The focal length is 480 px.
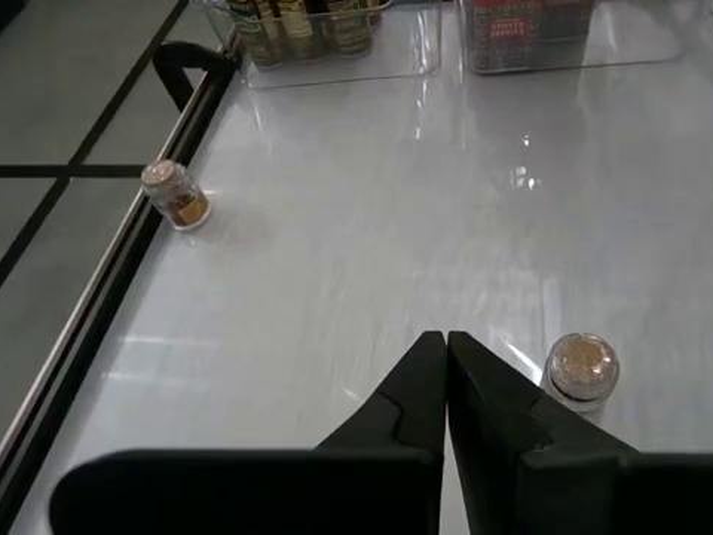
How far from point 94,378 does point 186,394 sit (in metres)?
0.083

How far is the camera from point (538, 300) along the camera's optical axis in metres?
0.344

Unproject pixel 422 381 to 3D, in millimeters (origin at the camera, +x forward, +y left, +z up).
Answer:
(77, -11, -18)

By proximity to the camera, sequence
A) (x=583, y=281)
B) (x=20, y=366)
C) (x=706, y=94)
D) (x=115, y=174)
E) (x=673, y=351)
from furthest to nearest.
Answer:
1. (x=115, y=174)
2. (x=20, y=366)
3. (x=706, y=94)
4. (x=583, y=281)
5. (x=673, y=351)

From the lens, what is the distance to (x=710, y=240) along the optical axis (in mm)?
339

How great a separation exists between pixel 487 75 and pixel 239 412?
401mm

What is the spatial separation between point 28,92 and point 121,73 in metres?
0.456

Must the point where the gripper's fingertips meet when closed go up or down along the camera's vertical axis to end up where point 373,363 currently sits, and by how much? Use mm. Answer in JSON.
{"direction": "down", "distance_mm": 49}

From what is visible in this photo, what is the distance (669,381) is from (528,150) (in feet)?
0.752

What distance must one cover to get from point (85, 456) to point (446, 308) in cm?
27.8

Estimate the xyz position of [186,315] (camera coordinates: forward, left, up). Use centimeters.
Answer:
(40.7, 13.7, -3.9)

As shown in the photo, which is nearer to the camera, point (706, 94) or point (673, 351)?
point (673, 351)

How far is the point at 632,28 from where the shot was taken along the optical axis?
488mm

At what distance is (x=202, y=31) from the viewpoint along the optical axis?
2442 millimetres

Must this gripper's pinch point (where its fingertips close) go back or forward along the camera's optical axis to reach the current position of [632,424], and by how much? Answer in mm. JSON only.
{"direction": "forward", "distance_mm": 177}

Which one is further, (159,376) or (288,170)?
(288,170)

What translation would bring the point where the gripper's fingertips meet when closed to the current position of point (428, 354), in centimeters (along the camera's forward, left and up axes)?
(-1.8, 0.7, 0.4)

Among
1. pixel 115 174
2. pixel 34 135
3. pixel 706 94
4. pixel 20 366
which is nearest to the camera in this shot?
pixel 706 94

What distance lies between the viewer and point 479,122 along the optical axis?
45.9 cm

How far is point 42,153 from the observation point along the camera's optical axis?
83.21 inches

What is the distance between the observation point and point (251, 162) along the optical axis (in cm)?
49.6

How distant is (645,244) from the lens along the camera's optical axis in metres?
0.349

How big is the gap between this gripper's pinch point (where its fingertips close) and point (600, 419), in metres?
0.239

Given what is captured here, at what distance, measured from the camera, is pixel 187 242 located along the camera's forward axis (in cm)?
45.2

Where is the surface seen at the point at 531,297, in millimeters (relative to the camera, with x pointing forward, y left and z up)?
(346, -130, -23)

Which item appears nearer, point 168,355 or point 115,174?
point 168,355
